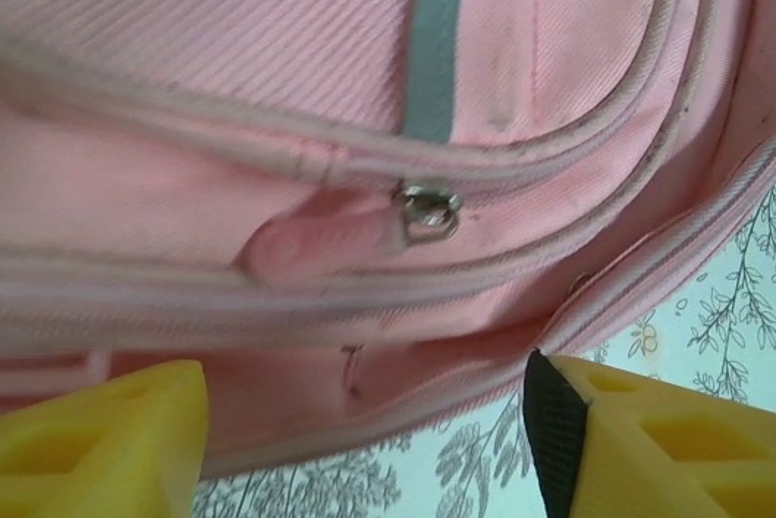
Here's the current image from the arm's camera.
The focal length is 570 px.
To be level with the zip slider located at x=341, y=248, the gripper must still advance 0.9in.
